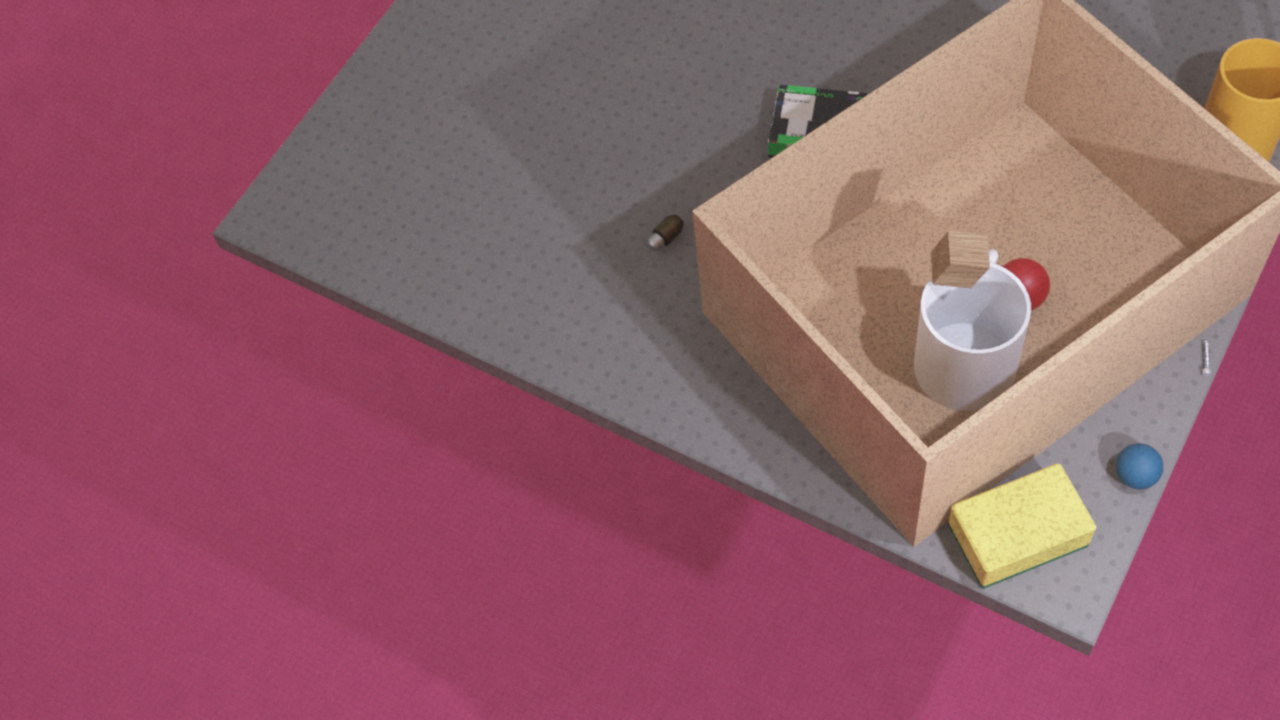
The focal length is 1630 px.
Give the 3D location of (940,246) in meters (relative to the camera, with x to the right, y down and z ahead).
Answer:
(0.254, -0.096, 1.374)

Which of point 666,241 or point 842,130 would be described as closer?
point 842,130

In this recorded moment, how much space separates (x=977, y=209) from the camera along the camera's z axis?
5.093ft

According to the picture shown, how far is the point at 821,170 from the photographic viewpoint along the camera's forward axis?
1.45 m

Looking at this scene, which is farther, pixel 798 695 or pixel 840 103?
pixel 798 695

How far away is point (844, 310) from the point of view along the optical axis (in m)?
1.51

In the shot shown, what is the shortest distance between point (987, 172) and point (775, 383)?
1.032 ft

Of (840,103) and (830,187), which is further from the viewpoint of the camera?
(840,103)

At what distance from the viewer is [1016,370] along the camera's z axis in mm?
1438

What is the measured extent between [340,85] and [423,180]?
0.16 m

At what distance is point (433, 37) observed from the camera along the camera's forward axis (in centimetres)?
172.0

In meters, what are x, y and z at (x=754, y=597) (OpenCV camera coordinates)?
(0.165, 0.343, 2.347)

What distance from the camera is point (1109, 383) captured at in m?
1.41

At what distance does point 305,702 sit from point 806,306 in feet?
3.82

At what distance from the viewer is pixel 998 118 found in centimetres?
159.9

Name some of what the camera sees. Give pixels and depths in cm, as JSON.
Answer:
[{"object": "plug", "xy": [665, 232], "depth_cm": 155.1}, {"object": "ball", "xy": [1139, 466], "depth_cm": 137.3}]

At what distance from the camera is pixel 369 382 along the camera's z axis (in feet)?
8.46

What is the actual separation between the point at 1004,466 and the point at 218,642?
140.1 centimetres
